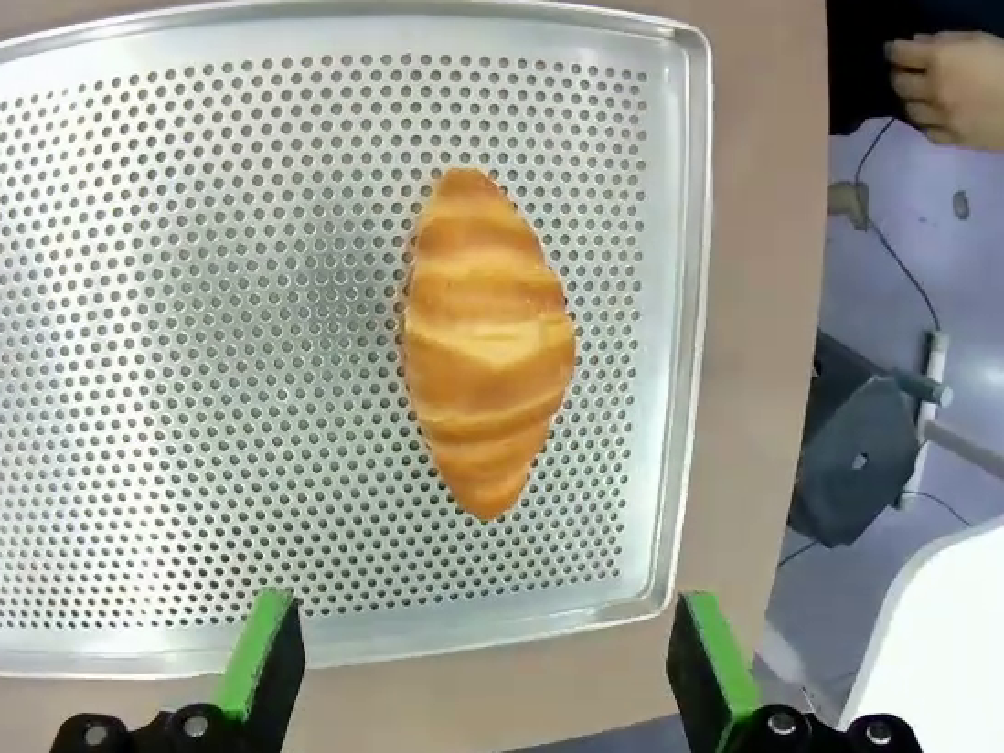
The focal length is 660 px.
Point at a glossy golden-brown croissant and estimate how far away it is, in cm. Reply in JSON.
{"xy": [485, 342], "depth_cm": 23.8}
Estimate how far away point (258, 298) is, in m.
0.264
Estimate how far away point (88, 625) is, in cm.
28.7
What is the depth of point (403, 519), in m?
0.307
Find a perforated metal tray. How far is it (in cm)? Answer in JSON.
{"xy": [85, 333], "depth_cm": 24.9}
